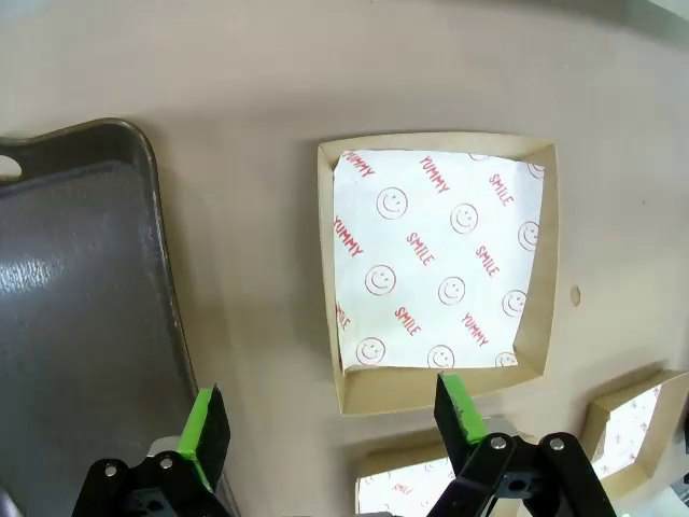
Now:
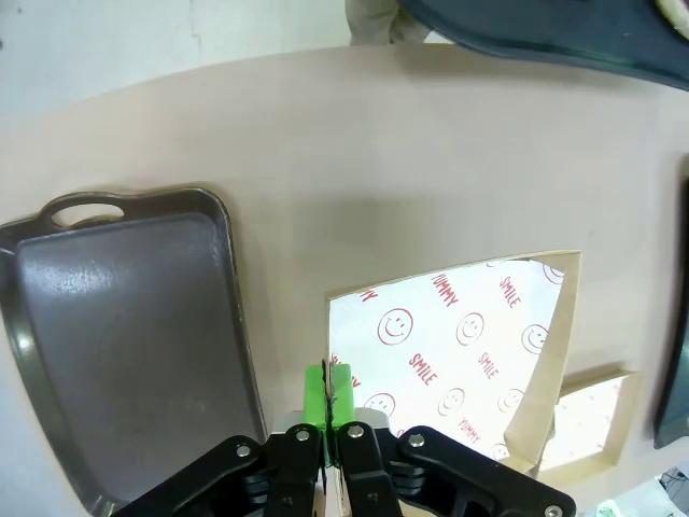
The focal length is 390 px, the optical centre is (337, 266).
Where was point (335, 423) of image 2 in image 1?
on the gripper
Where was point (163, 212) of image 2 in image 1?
[70, 164]
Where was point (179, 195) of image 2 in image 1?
[89, 134]
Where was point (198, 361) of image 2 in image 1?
[125, 382]
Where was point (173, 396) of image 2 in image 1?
[98, 429]
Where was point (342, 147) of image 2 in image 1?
[333, 62]
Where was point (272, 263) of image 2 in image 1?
[226, 235]
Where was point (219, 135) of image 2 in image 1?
[153, 49]
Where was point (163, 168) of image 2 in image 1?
[74, 102]
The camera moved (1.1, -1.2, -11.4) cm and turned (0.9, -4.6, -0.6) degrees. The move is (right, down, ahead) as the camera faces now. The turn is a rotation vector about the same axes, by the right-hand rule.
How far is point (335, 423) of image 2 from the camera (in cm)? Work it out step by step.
Same point in image 1: it moves with the camera, so can't triangulate
Estimated depth ≈ 10.9 cm
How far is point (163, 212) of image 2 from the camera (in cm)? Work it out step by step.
Same point in image 1: (70, 164)
Lens distortion: too large to triangulate
Estimated depth ≈ 31.1 cm
